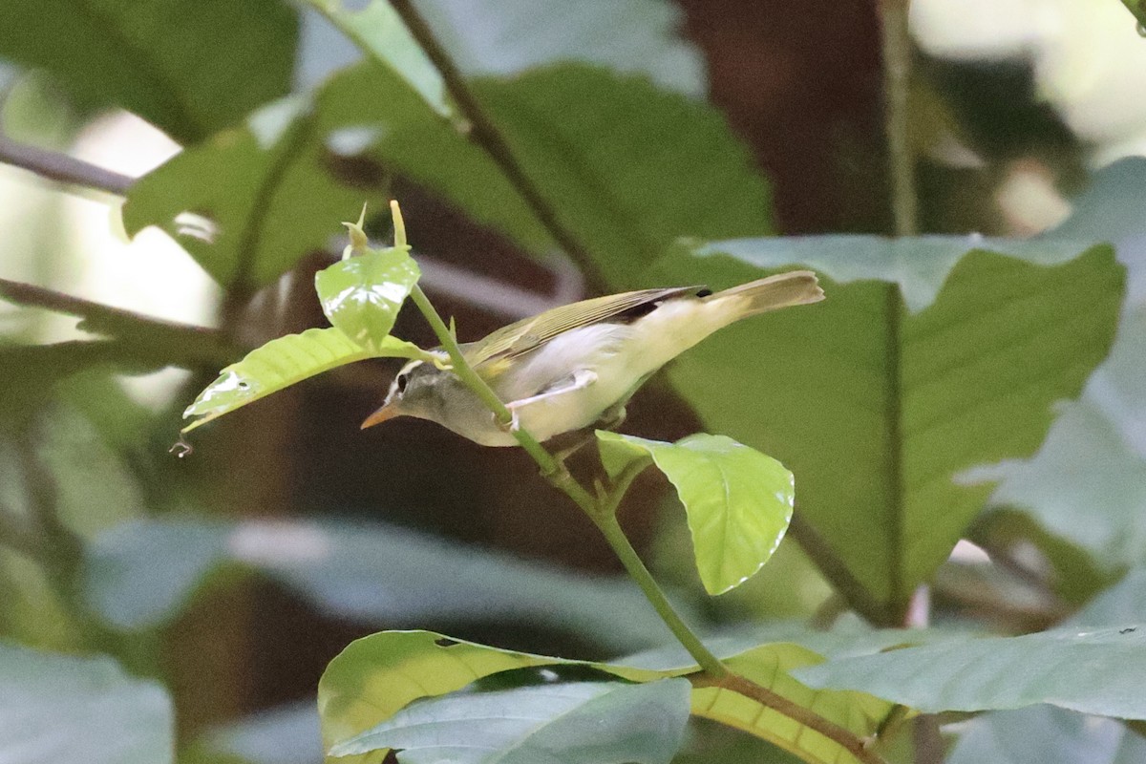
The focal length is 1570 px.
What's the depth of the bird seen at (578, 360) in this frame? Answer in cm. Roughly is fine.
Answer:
roughly 37 cm
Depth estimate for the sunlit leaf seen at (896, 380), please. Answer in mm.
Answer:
roughly 391 mm
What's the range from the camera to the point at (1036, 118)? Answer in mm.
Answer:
roughly 584 mm
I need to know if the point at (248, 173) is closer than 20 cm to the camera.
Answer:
no
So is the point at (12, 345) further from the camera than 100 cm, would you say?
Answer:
no
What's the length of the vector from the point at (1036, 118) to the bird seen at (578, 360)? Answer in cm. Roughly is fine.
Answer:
roughly 29 cm
